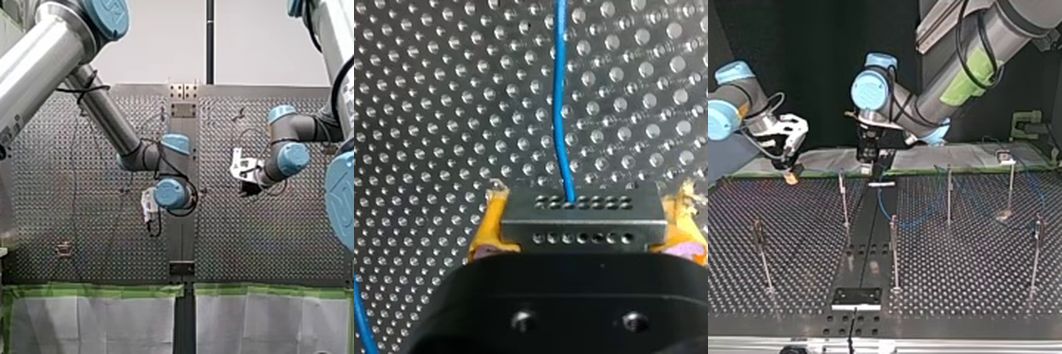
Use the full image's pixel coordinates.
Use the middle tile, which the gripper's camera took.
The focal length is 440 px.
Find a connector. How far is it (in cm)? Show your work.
Pixel: (580, 230)
Endpoints: (500, 217), (664, 217)
Span in pixels = 664 - 500 = 164 px
Physical span: about 4.1 cm
Distance = focal length * physical span / span in pixels = 440 * 4.1 / 164 = 11.0 cm
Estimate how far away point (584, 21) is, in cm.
28.8
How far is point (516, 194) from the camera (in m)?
0.122
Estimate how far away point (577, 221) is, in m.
0.110
